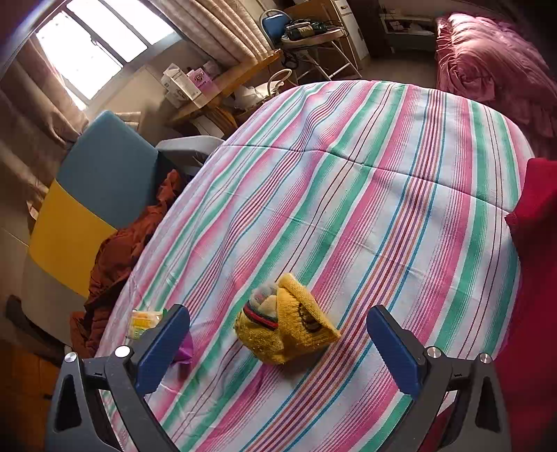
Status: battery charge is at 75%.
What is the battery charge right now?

The battery charge is at 75%.

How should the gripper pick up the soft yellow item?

Close the jaws gently around the bunched fabric and lift it slowly.

I want to know how far the point near (x=142, y=321) is from the camera. Use cm. No need to be exact. Reply in plain English.

The camera depth at the point near (x=142, y=321) is 26 centimetres.

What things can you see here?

A striped cover, a crumpled yellow fabric item, a blue and yellow cushion, curtains, a window and dark gripper fingers.

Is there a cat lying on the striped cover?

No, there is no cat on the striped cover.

Distance between the point near (x=285, y=325) and the spot at (x=287, y=212) please
Use cm. No need to be exact. Reply in plain English.

distance from the point near (x=285, y=325) to the spot at (x=287, y=212) is roughly 14 centimetres

Relative to the camera, is the point near (x=222, y=93) nearer than the point near (x=285, y=325)? Answer yes or no.

no

